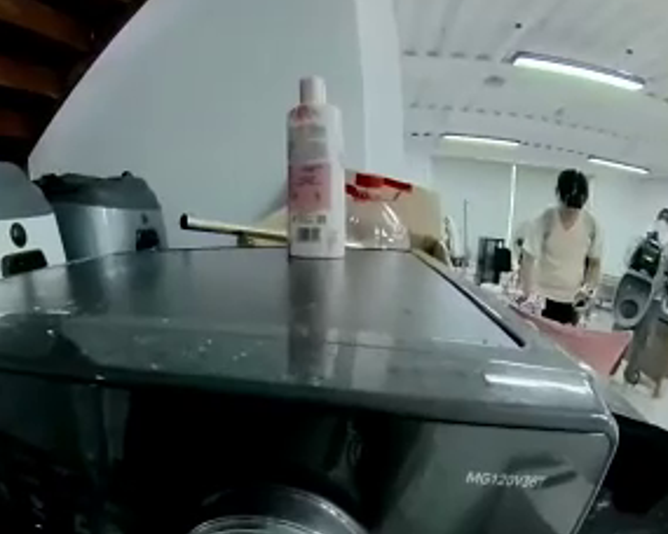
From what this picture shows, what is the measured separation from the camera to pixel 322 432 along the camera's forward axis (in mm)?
96

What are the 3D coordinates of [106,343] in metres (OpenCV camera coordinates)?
(-0.094, 0.028, 0.126)

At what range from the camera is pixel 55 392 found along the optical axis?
9.7 centimetres

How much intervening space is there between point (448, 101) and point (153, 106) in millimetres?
4437

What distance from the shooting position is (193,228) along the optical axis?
76.3 cm

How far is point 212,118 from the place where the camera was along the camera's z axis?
1493 mm

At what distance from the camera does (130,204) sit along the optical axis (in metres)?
1.14

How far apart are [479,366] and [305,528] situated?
0.268 feet

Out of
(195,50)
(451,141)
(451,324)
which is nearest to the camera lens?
(451,324)

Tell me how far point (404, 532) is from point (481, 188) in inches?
256.33

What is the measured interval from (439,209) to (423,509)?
1388 millimetres

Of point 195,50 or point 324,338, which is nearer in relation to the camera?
point 324,338

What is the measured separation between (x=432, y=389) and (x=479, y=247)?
6.43m

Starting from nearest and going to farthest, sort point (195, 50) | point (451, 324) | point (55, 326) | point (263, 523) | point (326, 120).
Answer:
point (263, 523) < point (55, 326) < point (451, 324) < point (326, 120) < point (195, 50)

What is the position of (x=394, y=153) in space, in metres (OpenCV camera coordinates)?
(0.340, -0.609, 2.074)

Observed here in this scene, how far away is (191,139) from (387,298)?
1.56m

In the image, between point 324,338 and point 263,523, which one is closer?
point 263,523

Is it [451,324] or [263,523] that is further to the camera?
[451,324]

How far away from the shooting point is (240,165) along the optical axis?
1.53 metres

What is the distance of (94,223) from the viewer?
0.99m

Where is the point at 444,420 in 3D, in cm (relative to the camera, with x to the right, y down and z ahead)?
(3.3, 4.0, 9.7)

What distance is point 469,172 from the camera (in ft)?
19.66

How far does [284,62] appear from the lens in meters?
1.48
